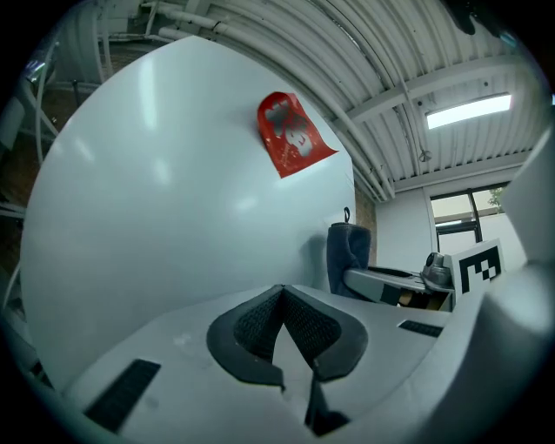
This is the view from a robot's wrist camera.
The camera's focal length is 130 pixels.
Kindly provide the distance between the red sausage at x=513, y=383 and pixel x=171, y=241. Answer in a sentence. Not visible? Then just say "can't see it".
can't see it
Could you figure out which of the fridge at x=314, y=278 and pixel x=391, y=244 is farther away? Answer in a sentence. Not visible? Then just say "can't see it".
can't see it
In this image, which is closer: the sticker at x=291, y=132 or pixel x=328, y=178? Tell me briefly. Not visible? Then just say "can't see it".
Should be the sticker at x=291, y=132.
Depth of pixel x=254, y=199 from the viewer? Tell me briefly.
Maybe 0.135 m.
